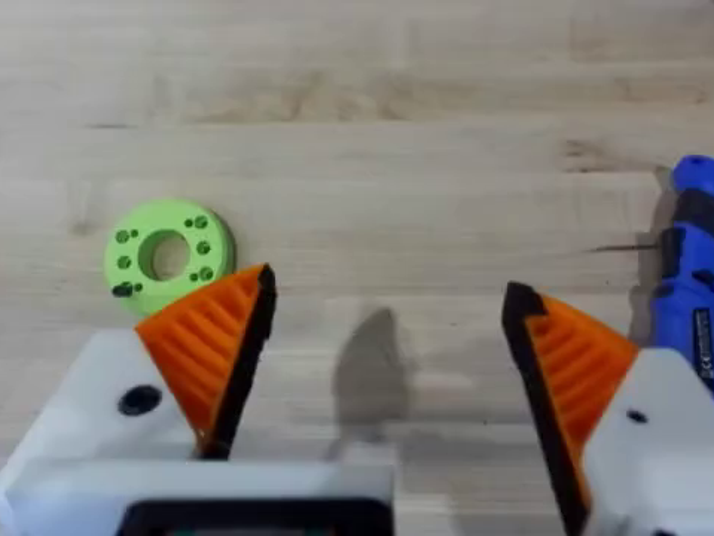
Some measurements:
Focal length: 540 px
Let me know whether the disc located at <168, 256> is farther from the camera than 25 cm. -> Yes.
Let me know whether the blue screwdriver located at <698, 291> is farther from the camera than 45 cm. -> No.
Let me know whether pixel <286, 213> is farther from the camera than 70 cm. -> No.
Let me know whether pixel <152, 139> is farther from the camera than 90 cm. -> No.
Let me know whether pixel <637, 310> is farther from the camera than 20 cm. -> Yes.
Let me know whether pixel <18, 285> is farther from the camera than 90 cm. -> No.
